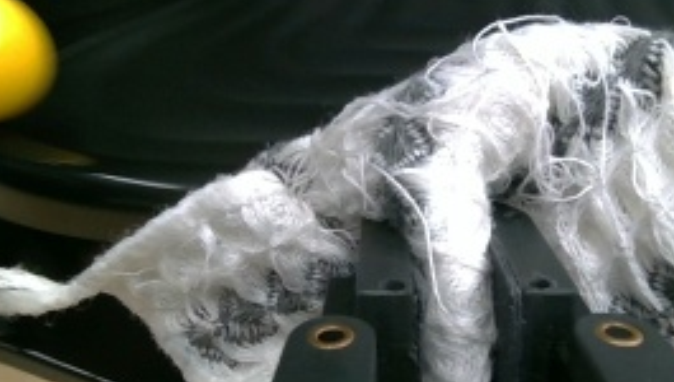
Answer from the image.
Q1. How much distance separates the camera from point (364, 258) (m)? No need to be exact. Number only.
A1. 0.08

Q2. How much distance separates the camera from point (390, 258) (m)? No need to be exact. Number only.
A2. 0.08

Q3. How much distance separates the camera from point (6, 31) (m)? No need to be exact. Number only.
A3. 0.13

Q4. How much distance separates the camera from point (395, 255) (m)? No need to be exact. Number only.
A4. 0.08

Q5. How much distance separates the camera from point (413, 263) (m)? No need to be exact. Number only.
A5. 0.08

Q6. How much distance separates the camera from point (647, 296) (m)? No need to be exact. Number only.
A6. 0.09

